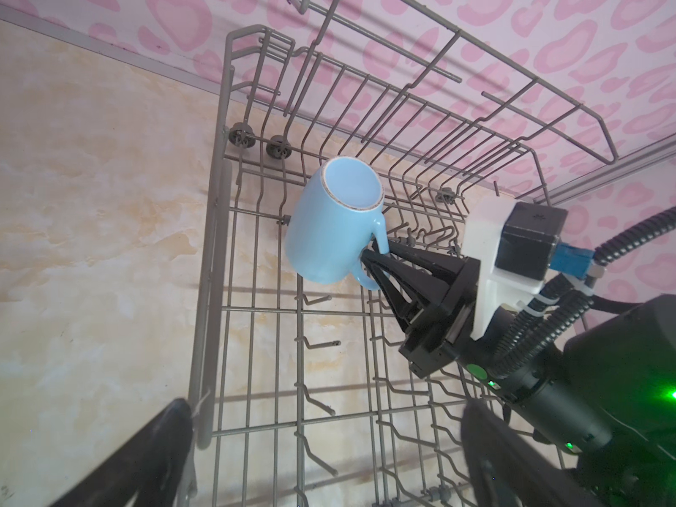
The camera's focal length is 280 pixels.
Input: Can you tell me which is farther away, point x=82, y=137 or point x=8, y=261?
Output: Point x=82, y=137.
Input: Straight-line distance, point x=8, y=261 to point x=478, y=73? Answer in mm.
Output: About 624 mm.
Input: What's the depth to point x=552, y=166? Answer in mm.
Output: About 693 mm.
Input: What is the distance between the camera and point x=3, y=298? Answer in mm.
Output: About 233 mm.
